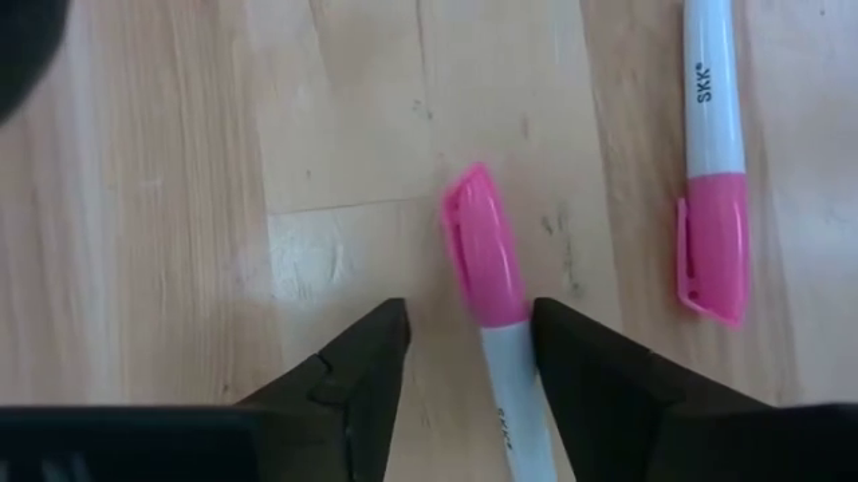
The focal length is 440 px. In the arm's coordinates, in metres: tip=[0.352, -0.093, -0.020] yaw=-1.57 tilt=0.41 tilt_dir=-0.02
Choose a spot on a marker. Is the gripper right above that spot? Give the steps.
Marker: pixel (713, 209)
Going straight down, the gripper lands at: (472, 320)
Offset right in the image ≈ 0.055 m
Offset up in the image ≈ 0.026 m
Image right, in the arm's axes = (cos(yaw), sin(yaw)) = (cos(-1.57), sin(-1.57)) = (0.001, -1.000)
Image up, in the arm's axes = (-sin(yaw), cos(yaw)) = (1.000, 0.001)
Move = offset right · image right + offset up · image up = 0.055 · (0.001, -1.000) + 0.026 · (1.000, 0.001) = (0.026, -0.055) m
Target = tip + move = (0.352, -0.093) + (0.026, -0.055) = (0.378, -0.148) m
Length of the move = √(0.026² + (-0.055)²) = 0.061 m
Lined up (within 0.02 m)? 0.061 ≥ 0.02, so no
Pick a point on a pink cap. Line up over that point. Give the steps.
Pink cap: pixel (477, 234)
Going straight down, the gripper lands at: (472, 320)
Offset right in the image ≈ -0.001 m
Offset up in the image ≈ 0.020 m
Image right, in the arm's axes = (cos(yaw), sin(yaw)) = (cos(-1.57), sin(-1.57)) = (0.001, -1.000)
Image up, in the arm's axes = (-sin(yaw), cos(yaw)) = (1.000, 0.001)
Move = offset right · image right + offset up · image up = -0.001 · (0.001, -1.000) + 0.020 · (1.000, 0.001) = (0.020, 0.001) m
Target = tip + move = (0.352, -0.093) + (0.020, 0.001) = (0.372, -0.092) m
Length of the move = √(0.020² + 0.001²) = 0.02002 m
Lined up already (within 0.02 m)? 0.02002 ≥ 0.02, so no
